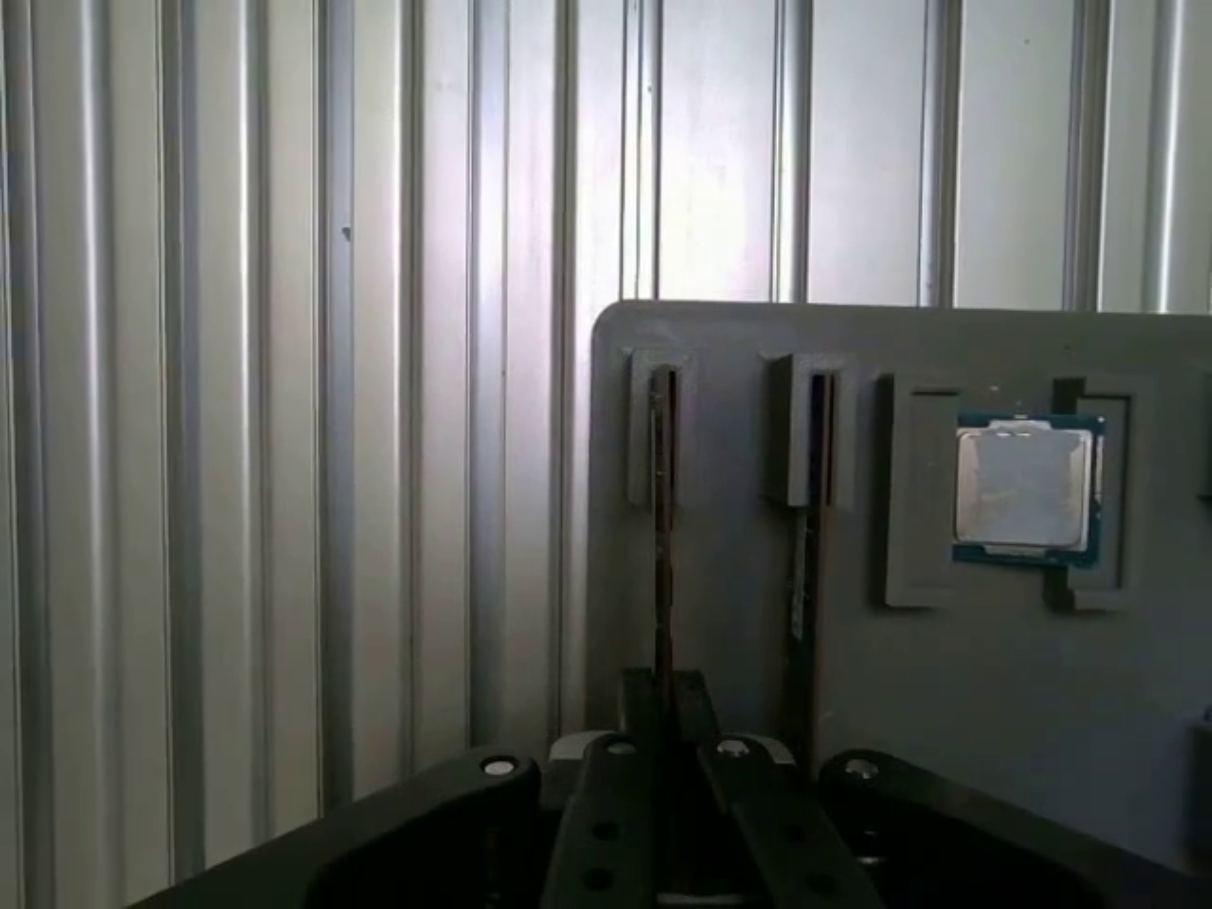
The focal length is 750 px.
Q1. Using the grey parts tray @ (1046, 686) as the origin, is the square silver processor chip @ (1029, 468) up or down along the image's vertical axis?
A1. up

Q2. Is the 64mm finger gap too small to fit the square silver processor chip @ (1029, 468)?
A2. No

